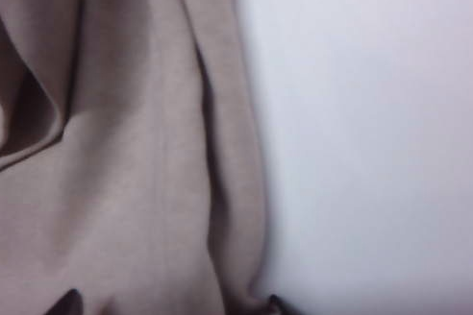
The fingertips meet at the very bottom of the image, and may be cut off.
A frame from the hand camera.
Q1. which direction should the robot hand go, and how much, to face the cloth at column 80, row 149 straight on
A1. Shift 0.034 meters left and 0.006 meters up.

Q2. How far does the cloth at column 80, row 149 lie from the point of view of this shot?
A2. Looks like 0.137 meters.

